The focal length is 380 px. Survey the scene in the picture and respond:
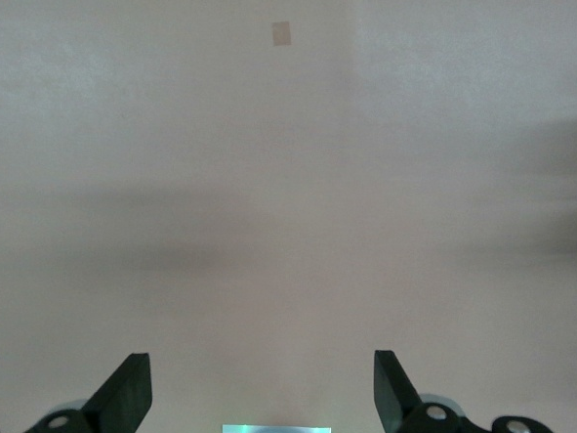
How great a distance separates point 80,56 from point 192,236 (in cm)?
29.7

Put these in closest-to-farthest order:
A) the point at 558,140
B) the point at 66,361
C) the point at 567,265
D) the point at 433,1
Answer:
the point at 433,1, the point at 558,140, the point at 567,265, the point at 66,361

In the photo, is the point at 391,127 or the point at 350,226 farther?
the point at 350,226

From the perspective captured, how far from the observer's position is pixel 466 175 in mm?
554

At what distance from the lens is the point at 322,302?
60.5cm

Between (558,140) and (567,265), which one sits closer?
(558,140)

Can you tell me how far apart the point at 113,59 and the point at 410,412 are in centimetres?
57.0

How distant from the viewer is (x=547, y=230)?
57.2 cm

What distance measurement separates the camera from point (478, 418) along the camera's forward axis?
25.68 inches

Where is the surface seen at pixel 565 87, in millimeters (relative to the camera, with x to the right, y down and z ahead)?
(387, -180, 523)

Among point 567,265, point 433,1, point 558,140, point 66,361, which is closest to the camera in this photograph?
point 433,1

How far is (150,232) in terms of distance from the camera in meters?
0.58

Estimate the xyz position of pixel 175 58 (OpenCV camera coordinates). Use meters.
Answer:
(-0.157, -0.220, 0.522)

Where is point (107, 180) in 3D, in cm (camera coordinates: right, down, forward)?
(-27.0, -5.4, 56.3)

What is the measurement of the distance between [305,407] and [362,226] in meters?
0.33

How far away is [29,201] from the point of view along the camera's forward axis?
0.57m

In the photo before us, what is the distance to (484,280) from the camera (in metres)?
0.59

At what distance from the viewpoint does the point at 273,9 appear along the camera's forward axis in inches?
19.89

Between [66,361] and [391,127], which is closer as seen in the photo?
[391,127]

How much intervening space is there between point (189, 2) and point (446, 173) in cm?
43.2

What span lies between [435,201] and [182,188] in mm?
380

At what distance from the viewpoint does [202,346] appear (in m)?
0.63

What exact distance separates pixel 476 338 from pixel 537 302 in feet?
0.36
